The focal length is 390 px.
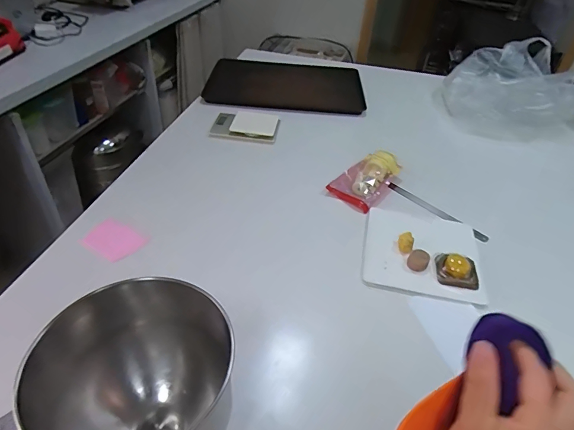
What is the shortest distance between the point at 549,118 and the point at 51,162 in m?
2.022

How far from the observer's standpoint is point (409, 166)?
157.5cm

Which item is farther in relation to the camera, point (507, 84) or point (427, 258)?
point (507, 84)

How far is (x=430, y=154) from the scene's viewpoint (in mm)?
1527

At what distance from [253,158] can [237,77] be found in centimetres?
43.2

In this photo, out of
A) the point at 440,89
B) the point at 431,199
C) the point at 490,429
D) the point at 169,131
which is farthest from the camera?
the point at 440,89

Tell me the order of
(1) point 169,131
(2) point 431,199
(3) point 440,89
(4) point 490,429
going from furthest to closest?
1. (3) point 440,89
2. (2) point 431,199
3. (1) point 169,131
4. (4) point 490,429

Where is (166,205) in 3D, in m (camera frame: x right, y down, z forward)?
(-0.310, -0.024, 1.015)

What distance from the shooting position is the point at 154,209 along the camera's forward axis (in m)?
0.998

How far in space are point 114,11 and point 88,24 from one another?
22.2 centimetres

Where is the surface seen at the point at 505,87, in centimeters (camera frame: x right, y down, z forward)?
(84.6, -49.5, 152.7)

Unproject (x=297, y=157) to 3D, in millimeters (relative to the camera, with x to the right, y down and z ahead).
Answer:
(35, -193, 1315)

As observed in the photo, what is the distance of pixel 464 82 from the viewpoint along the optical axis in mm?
1535

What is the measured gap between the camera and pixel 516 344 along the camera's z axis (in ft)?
0.921

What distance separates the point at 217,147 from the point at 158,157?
0.633 feet

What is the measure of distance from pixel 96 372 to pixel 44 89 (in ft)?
4.516

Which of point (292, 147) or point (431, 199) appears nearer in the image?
point (292, 147)

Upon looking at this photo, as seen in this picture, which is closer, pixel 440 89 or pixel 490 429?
pixel 490 429

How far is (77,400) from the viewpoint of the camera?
1.693ft

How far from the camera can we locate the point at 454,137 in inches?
57.56

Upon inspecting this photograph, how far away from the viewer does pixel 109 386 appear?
55.1 cm

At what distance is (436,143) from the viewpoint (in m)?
1.524

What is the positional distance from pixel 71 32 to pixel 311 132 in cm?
126.1
